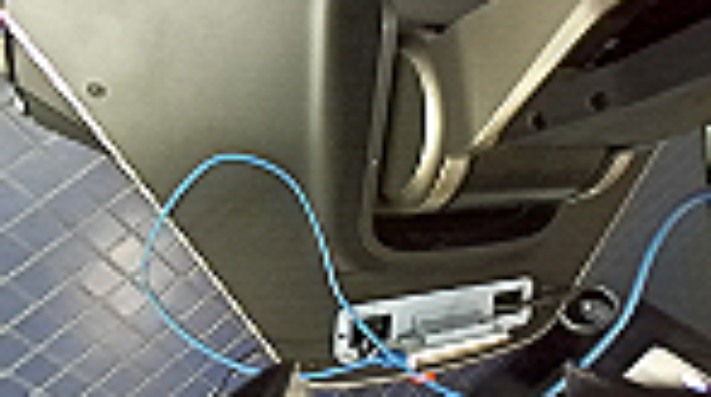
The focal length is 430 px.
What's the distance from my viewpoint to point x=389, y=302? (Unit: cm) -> I'd say 39.0 centimetres.
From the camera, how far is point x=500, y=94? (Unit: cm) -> 22.8 centimetres, roughly.
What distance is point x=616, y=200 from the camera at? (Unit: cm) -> Close to 47.0 centimetres.
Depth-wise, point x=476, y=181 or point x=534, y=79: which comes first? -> Point x=534, y=79 is closer.
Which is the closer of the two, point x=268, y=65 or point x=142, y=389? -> Point x=268, y=65 is in front.
